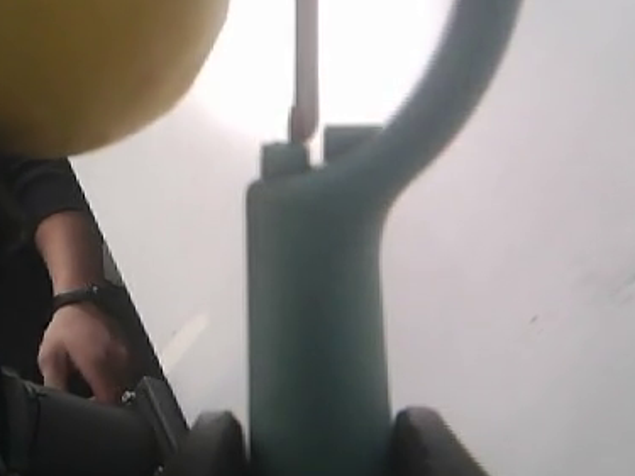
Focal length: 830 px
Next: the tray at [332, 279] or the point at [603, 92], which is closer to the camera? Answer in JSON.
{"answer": null}
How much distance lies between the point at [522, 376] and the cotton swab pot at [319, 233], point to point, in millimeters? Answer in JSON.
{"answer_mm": null}
Point to a peeler. Answer in JSON.
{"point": [319, 381]}
